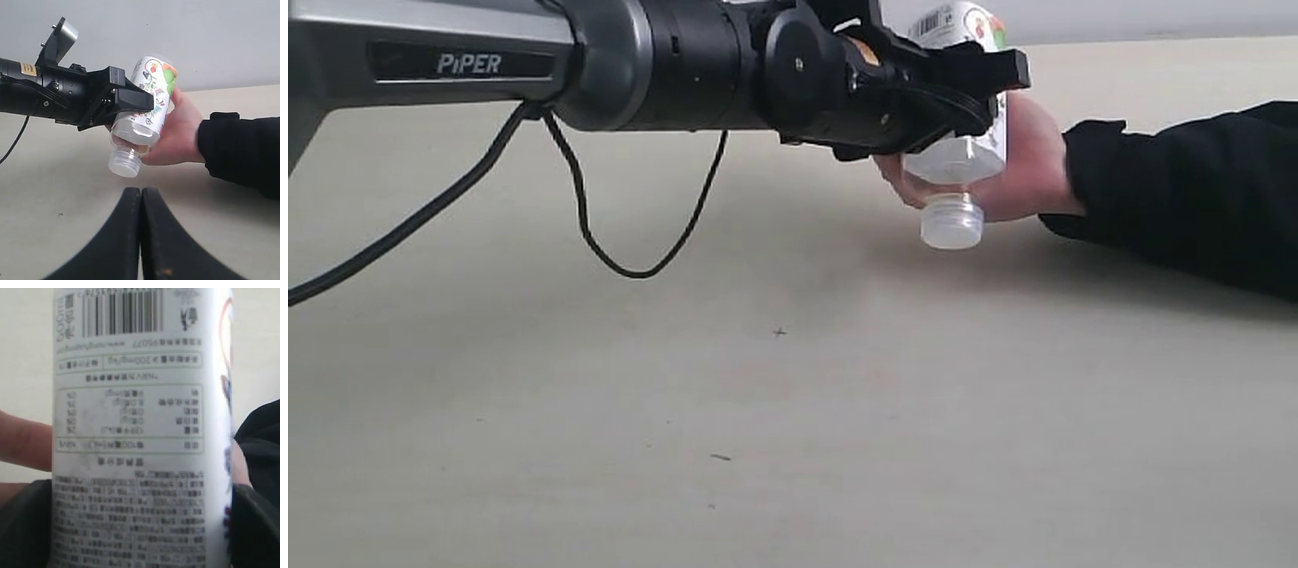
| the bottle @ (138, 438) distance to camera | 0.089 meters |
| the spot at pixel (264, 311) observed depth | 0.486 meters |
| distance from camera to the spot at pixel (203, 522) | 0.090 meters |
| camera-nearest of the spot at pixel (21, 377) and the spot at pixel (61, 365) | The spot at pixel (61, 365) |
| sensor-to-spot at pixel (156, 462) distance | 0.089 meters |
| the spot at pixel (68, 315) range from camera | 0.095 meters |
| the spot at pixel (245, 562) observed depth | 0.103 meters |
